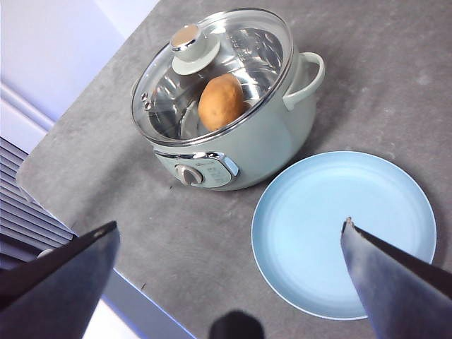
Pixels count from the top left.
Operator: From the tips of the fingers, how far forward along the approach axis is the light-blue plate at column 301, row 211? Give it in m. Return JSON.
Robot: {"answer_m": 0.249}
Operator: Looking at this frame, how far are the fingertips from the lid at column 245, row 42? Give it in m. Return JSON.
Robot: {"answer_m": 0.389}
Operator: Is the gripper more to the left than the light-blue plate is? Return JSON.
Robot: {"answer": true}
